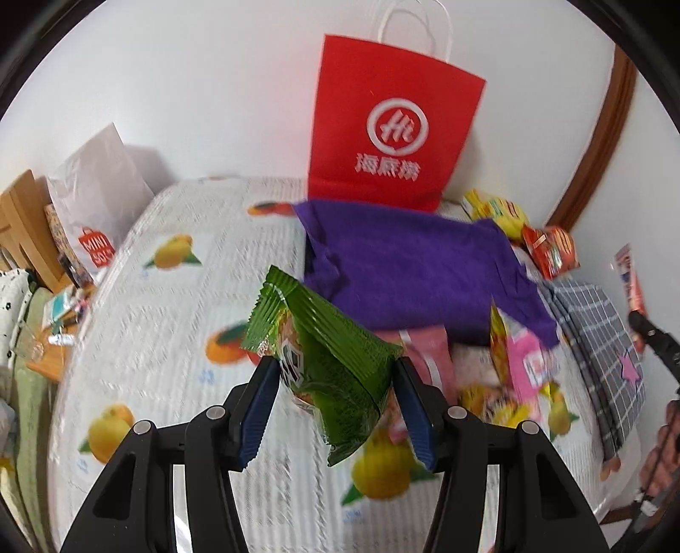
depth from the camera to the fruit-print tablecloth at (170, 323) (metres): 0.234
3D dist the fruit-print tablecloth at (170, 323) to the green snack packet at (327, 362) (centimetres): 22.1
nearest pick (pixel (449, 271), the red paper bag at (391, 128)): red paper bag at (391, 128)
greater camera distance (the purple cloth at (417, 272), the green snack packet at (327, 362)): purple cloth
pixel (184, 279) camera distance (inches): 10.8
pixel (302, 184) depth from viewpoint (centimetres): 45.2
